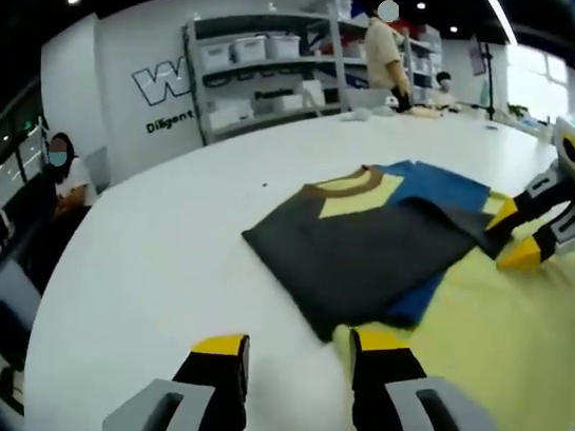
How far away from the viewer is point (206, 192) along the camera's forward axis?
1.281ft

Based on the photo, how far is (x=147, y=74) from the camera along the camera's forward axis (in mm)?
1657

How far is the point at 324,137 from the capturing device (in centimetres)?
61.5

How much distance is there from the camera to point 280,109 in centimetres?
224.8

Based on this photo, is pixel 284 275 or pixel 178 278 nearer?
pixel 284 275

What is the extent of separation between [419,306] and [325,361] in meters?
0.077

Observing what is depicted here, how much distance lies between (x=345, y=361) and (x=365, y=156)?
39.7 cm

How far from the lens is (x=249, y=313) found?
159mm

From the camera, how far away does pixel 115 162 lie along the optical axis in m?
1.817

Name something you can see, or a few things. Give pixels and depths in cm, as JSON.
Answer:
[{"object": "white table", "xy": [157, 272], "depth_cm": 21.7}, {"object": "shirt", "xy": [374, 240], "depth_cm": 20.1}]

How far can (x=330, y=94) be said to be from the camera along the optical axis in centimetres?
274.4

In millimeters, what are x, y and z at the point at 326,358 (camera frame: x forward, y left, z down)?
(117, -23, 89)

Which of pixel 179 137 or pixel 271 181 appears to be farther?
pixel 179 137

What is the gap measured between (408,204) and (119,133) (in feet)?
8.447

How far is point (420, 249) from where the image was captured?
178mm

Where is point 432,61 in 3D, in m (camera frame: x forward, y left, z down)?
(3.014, -2.836, -3.200)

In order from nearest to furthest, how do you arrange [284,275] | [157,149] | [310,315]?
[310,315]
[284,275]
[157,149]

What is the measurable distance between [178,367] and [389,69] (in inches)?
66.69
